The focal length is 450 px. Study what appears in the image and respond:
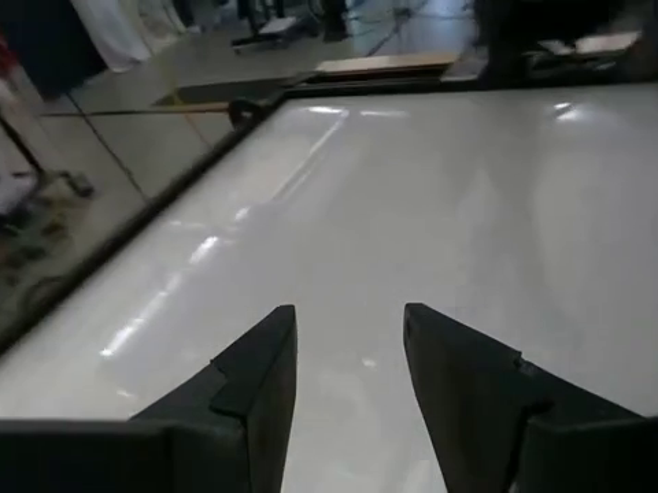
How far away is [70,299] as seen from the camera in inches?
19.35

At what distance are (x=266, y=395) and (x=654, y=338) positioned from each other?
0.331 metres

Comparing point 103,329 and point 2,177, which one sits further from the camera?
point 2,177

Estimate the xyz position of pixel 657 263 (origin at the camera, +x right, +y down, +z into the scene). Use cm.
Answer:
(25.3, 1.3, 35.4)

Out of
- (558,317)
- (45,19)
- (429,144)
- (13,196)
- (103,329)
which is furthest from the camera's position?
(45,19)

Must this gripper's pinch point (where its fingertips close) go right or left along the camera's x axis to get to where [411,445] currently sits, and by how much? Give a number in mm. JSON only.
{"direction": "right", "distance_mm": 48}

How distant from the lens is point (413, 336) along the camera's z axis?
0.321ft

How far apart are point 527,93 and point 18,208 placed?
3.026 meters

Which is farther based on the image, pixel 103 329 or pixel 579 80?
pixel 579 80

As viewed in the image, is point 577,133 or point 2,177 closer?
point 577,133

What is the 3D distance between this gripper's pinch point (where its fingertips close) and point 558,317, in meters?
0.283

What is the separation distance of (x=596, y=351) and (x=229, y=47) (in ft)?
16.891

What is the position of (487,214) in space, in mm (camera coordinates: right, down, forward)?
(155, -32, 446)

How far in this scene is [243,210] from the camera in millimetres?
555

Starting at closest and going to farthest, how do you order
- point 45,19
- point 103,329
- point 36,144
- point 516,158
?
1. point 103,329
2. point 516,158
3. point 36,144
4. point 45,19

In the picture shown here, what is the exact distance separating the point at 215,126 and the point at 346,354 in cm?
309.9

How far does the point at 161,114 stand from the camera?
144.40 inches

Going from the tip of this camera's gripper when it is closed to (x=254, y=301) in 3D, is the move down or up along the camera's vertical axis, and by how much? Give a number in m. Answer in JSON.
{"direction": "down", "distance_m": 0.033}

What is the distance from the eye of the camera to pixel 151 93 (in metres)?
4.136

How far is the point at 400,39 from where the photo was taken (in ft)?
11.597

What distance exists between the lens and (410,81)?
71.5 cm

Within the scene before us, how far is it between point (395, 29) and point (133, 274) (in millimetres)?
3762

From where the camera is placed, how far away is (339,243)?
1.513 ft

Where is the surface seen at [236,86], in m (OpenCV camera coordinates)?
(-0.785, -1.347, 3.717)

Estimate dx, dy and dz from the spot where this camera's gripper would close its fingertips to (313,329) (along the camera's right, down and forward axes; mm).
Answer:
(-18, 50, 268)

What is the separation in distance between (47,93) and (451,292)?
5.054m

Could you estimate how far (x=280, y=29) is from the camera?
420.6cm
